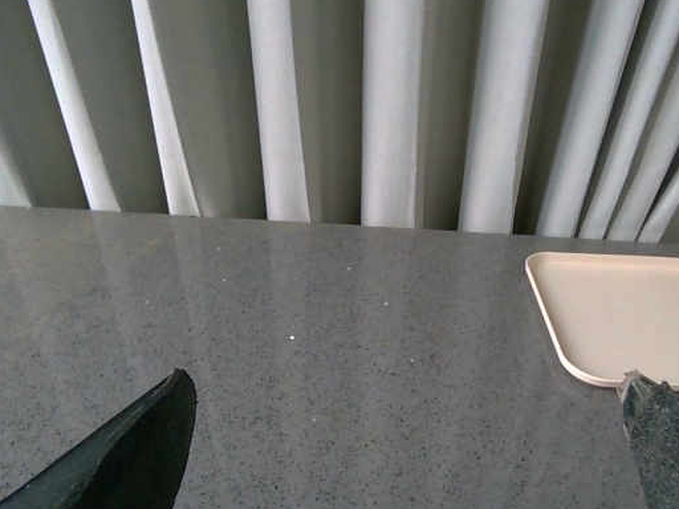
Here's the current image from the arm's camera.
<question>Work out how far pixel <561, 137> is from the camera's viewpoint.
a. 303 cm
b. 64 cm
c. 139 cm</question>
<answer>b</answer>
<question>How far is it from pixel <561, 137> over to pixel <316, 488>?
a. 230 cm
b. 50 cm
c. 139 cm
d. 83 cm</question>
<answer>b</answer>
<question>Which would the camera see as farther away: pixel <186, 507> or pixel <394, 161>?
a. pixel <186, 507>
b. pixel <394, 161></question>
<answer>b</answer>
